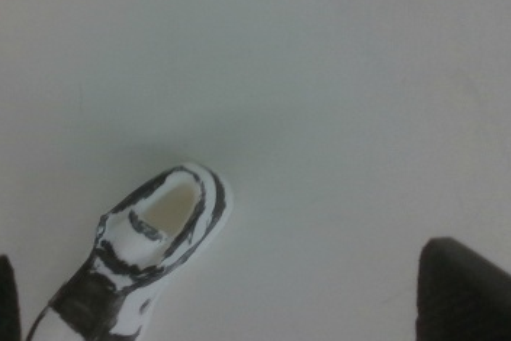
For alignment with the shoe at pixel column 125, row 279, is a left correction of the hand required? True or false?

true

How far must I push the gripper forward so the fingertips line up with the shoe at pixel column 125, row 279?

about 191 millimetres

